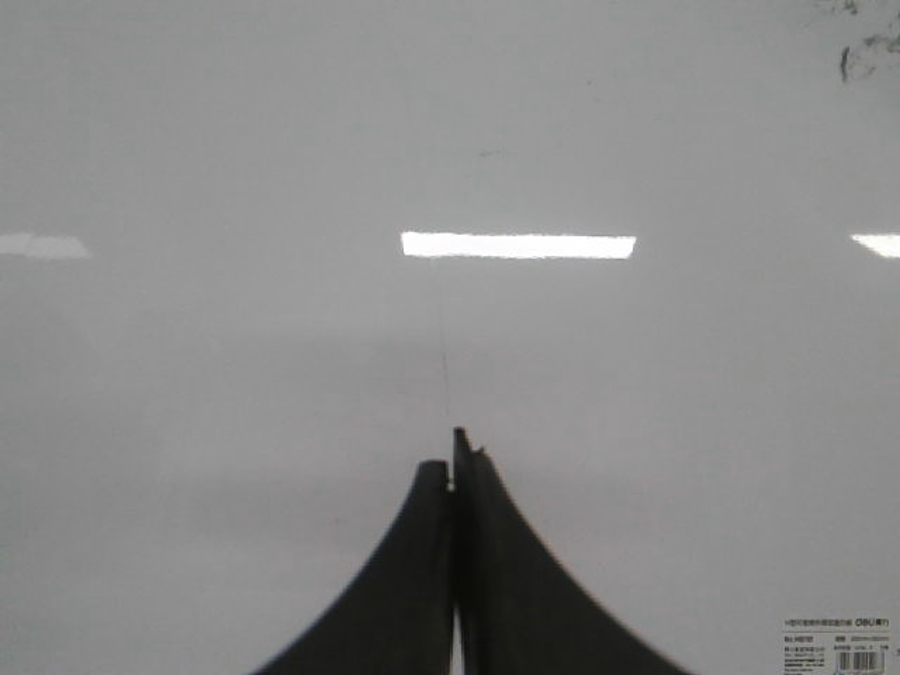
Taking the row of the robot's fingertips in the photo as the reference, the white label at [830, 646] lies below it.
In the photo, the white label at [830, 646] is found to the right of the gripper.
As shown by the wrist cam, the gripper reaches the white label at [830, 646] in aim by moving down.
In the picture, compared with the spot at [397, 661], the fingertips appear higher.
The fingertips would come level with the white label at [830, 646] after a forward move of 15 cm.
